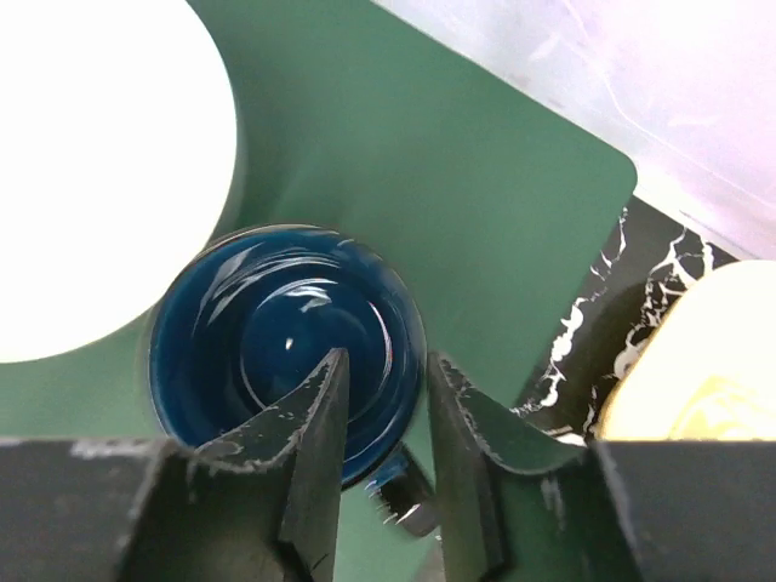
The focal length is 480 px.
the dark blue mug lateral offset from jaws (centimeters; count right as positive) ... -3.7
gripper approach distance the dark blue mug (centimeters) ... 2.0
